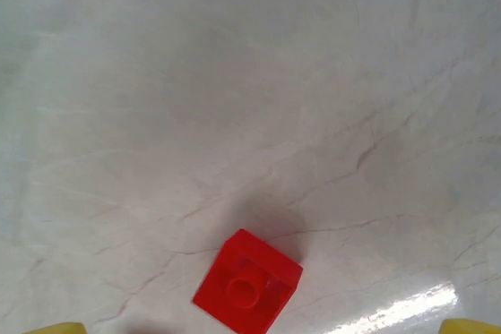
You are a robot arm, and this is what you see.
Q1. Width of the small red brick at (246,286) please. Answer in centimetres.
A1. Just about 3.2cm.

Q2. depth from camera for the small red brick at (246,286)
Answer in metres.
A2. 0.137m.

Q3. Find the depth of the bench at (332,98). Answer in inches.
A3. That's 5.3in.

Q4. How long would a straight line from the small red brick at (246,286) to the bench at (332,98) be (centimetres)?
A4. About 8.0cm apart.

